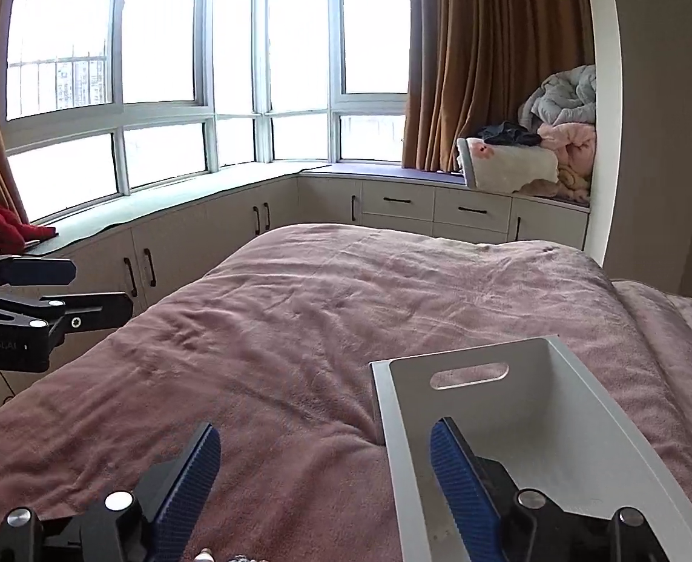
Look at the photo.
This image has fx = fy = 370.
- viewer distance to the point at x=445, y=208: 168.2 centimeters
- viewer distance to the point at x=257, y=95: 242.2 centimeters
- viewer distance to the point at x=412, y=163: 213.2 centimeters
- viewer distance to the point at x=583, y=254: 69.1 centimeters
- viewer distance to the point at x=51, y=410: 34.1 centimeters
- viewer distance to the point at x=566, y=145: 141.6 centimeters
